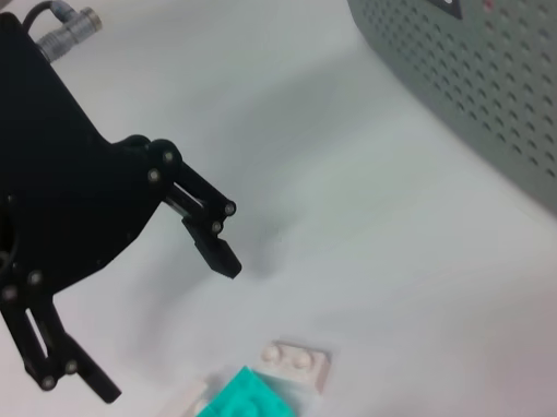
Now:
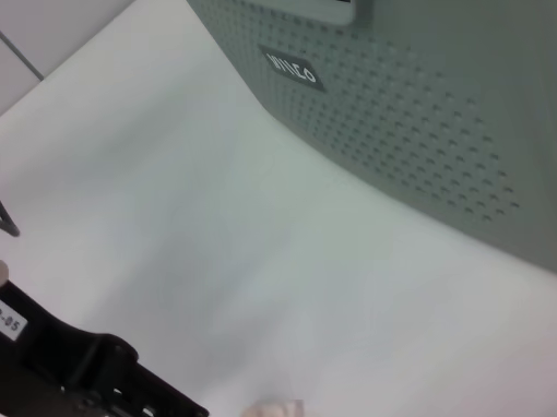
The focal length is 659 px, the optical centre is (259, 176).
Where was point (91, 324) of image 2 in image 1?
hidden
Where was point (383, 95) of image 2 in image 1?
[544, 39]
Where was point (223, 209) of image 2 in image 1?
[285, 122]
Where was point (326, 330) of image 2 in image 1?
[374, 284]
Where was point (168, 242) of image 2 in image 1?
[217, 143]
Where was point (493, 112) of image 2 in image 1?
out of view
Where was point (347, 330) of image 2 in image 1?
[399, 291]
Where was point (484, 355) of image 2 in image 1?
[556, 364]
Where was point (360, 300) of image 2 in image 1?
[422, 264]
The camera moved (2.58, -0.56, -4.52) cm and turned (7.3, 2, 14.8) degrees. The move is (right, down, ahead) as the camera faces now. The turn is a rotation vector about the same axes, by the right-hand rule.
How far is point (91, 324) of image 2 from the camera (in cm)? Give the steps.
In image 1: hidden, so can't triangulate
Estimated depth ~ 46.5 cm
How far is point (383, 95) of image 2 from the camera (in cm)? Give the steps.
In image 1: (544, 39)
Lens distortion: small
With the camera's turn undone = (544, 39) rotated by (-7.3, -2, -14.8) degrees = (479, 63)
Disparity in x = 479 - 383 = 96 px
Pixels from centre = 479 - 259 = 220 px
Depth = (focal length * move right - pixels from centre * move ahead) / disparity = (659 * 2.58 - 220 * (-4.52)) / 96 = (1700.22 - (-994.4)) / 96 = 2694.62 / 96 = 28.1 cm
